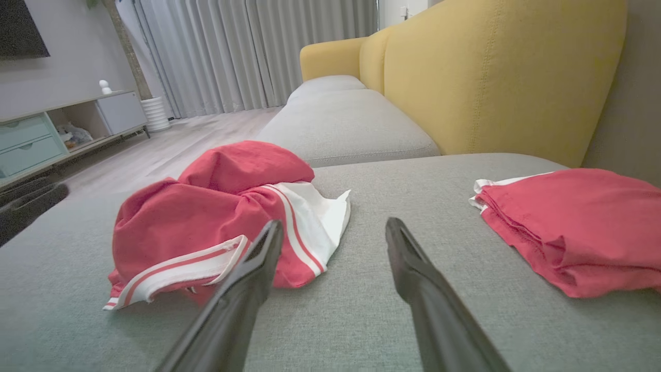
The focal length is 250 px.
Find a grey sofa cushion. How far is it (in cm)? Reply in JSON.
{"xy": [345, 127], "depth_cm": 73.7}
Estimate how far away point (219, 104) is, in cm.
353.0
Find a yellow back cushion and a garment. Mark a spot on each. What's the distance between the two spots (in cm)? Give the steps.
Yellow back cushion: pixel (501, 65), depth ≈ 49.3 cm
Garment: pixel (191, 221), depth ≈ 19.8 cm
Offset across the image ≈ 53.4 cm
Depth offset = 49.3 - 19.8 = 29.5 cm
Distance = √(offset across the image² + depth offset²) = √(53.4² + 29.5²) = 61.0 cm
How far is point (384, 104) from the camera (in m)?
1.02
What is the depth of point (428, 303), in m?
0.07
